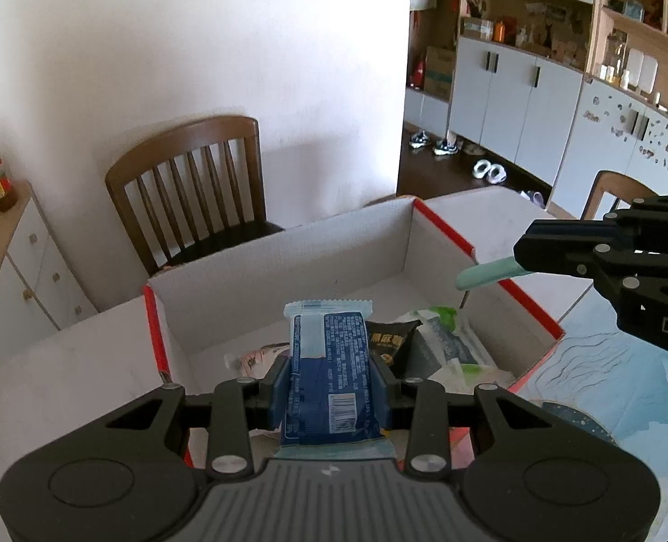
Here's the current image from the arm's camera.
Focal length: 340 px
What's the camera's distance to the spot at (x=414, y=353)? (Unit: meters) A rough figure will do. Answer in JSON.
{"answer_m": 0.28}
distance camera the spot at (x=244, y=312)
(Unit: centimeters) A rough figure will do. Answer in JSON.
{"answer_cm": 33}
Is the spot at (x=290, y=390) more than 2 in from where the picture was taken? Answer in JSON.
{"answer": true}
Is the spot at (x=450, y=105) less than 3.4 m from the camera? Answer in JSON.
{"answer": true}
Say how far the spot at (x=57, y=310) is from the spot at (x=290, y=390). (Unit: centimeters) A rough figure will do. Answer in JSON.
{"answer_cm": 85}
